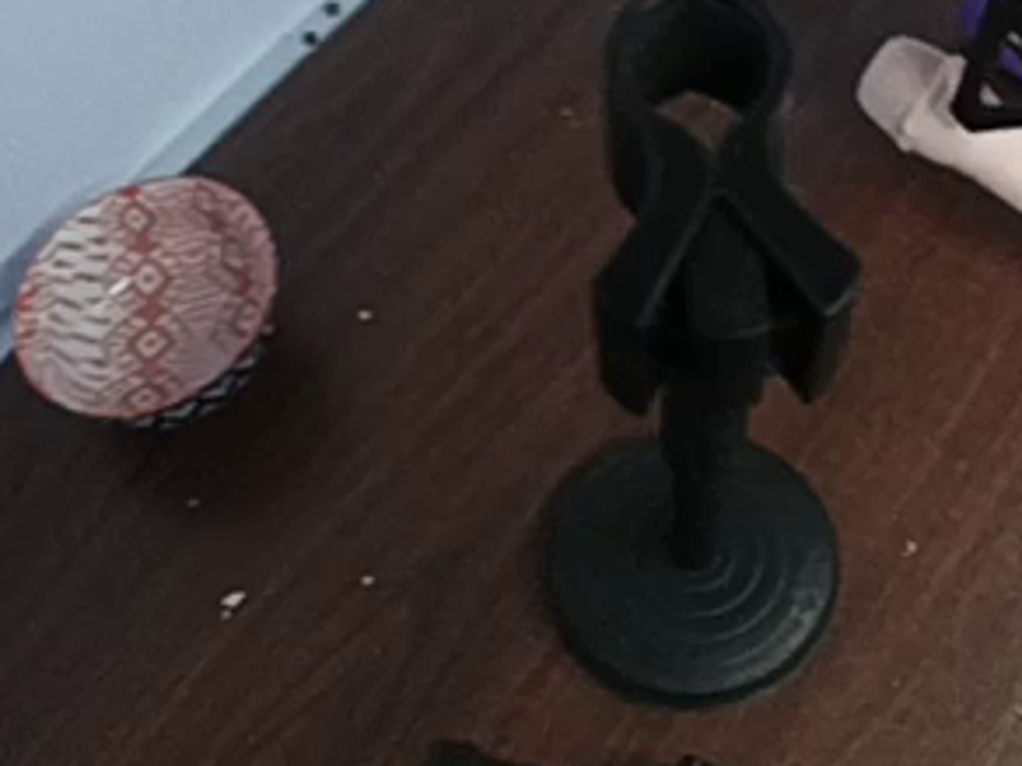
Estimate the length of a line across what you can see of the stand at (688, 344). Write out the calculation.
Actual size ≈ 5.2 cm
Edges: (599, 338), (836, 354)
Size in the image = √((836 - 599)² + (354 - 338)²) = 238 px
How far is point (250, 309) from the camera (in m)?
0.489
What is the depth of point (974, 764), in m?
0.389
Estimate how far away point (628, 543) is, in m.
0.431
